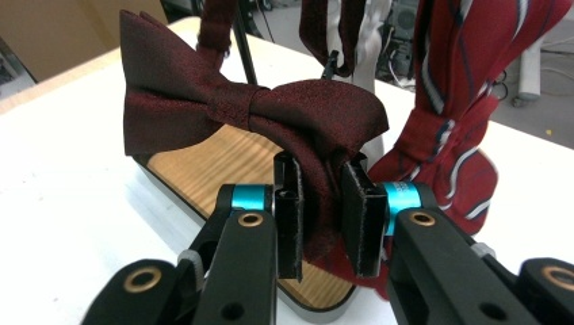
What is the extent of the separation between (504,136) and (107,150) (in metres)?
0.371

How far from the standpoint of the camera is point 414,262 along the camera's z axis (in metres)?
0.061

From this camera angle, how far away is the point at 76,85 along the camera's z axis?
1.226ft

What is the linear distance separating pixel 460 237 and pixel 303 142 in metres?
0.054

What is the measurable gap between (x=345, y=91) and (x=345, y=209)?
1.71 inches

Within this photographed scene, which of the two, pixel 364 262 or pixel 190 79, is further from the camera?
pixel 190 79

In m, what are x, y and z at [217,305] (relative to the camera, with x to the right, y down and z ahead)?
(-0.011, 0.023, 0.046)

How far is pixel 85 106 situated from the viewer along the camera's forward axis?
0.338 meters

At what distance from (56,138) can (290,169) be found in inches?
12.49

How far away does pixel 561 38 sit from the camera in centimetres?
151.5

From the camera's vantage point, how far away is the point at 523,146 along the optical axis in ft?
0.839

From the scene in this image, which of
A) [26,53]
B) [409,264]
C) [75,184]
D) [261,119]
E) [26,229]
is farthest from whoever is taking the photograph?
[26,53]

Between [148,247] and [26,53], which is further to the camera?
[26,53]

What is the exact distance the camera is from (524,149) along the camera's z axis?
254 mm

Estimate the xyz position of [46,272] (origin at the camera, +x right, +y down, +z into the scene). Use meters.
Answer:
(-0.165, 0.076, 0.200)

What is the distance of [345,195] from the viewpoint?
0.090 m

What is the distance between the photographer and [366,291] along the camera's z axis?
17.2cm

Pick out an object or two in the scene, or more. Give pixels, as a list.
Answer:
- dark red bow tie (232, 102)
